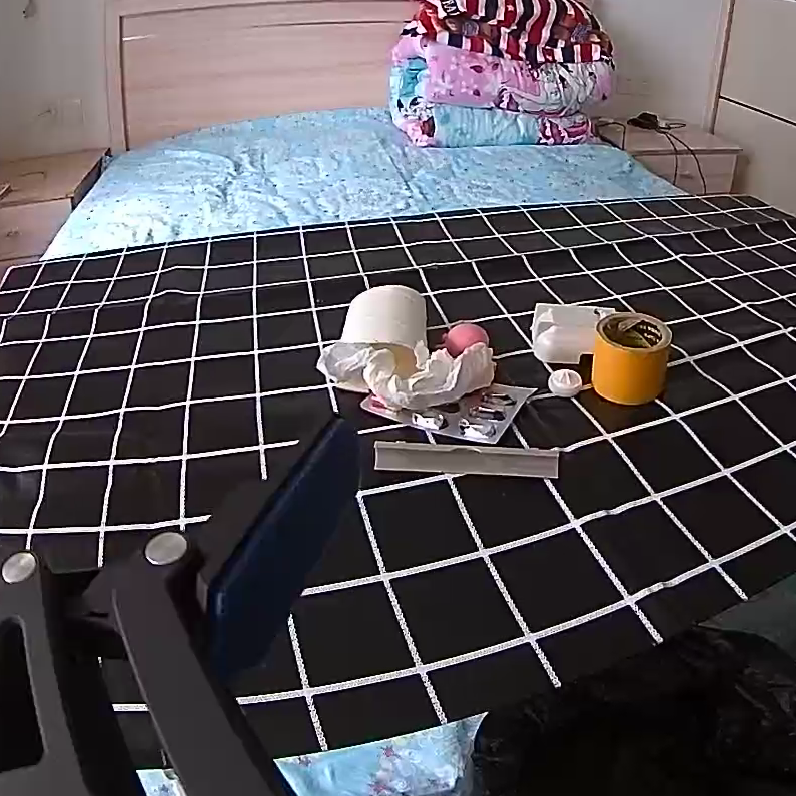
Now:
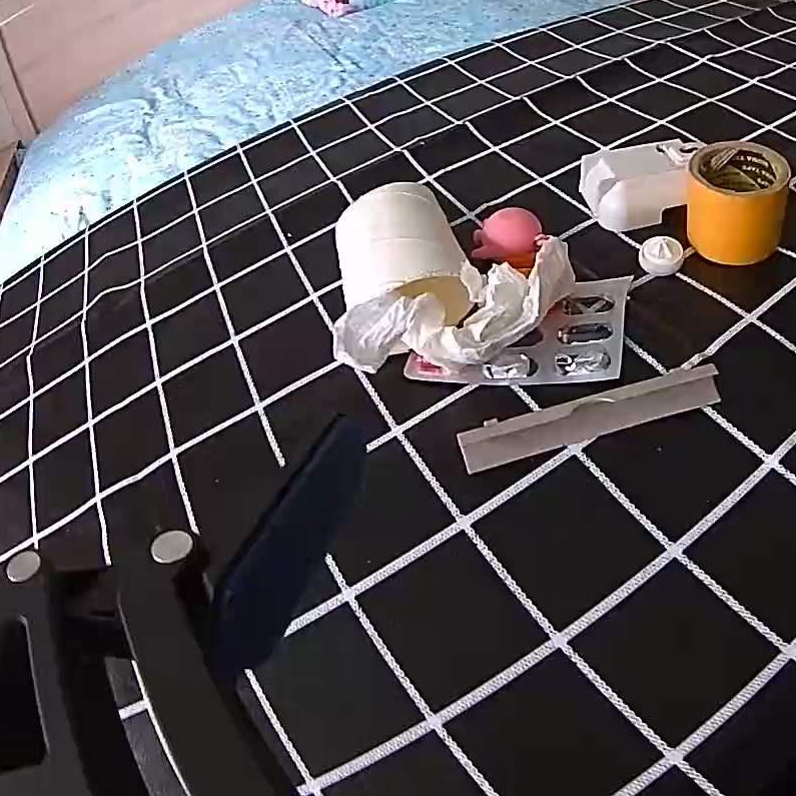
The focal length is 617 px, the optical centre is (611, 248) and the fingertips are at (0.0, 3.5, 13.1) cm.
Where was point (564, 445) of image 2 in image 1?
[441, 471]
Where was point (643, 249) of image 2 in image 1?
[552, 375]
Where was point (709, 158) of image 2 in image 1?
[617, 322]
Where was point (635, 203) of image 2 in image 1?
[561, 344]
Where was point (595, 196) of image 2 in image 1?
[535, 333]
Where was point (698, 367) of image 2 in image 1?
[550, 452]
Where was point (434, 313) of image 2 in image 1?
[387, 364]
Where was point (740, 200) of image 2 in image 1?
[625, 353]
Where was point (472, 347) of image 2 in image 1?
[404, 393]
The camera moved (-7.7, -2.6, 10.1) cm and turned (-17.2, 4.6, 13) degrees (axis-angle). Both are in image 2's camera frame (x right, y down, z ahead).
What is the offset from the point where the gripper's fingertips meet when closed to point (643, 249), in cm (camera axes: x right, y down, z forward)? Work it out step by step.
Same point in image 1: (552, 375)
Lens distortion: small
With the camera's turn undone = (552, 375) rotated by (17.2, -4.6, -13) degrees = (512, 205)
Shift in x = 512 - 643 = -131 px
Pixels from centre = 512 - 611 = -99 px
Depth = (focal length * move right - pixels from centre * move ahead) / shift = (617 * (-7.7) - (-99) * 10.1) / (-131) = (-4750.9 - (-999.9)) / (-131) = -3751 / (-131) = 28.6 cm
Right of the camera = (x - centre x) * depth / focal length = (643 - 611) * 28.6 / 617 = 1.5 cm
Down from the camera = (y - centre y) * depth / focal length = (249 - 248) * 28.6 / 617 = 0.0 cm
Offset = (right, down, depth) - fingertips = (1.5, 0.0, 28.6) - (0.0, 3.5, 13.1) = (1.5, -3.5, 15.5) cm
Between the fingers? no
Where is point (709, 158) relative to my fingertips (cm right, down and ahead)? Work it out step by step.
Same point in image 1: (617, 322)
Lens distortion: small
With the camera's turn undone = (617, 322) rotated by (17.2, -4.6, -13) degrees = (563, 139)
Shift in x = 563 - 709 = -146 px
Pixels from centre = 563 - 611 = -48 px
Depth = (focal length * move right - pixels from centre * move ahead) / shift = (617 * (-7.7) - (-48) * 10.1) / (-146) = (-4750.9 - (-484.8)) / (-146) = -4266.1 / (-146) = 29.2 cm
Right of the camera = (x - centre x) * depth / focal length = (709 - 611) * 29.2 / 617 = 4.6 cm
Down from the camera = (y - centre y) * depth / focal length = (158 - 248) * 29.2 / 617 = -4.3 cm
Offset = (right, down, depth) - fingertips = (4.6, -4.3, 29.2) - (0.0, 3.5, 13.1) = (4.6, -7.8, 16.1) cm
Between the fingers? no
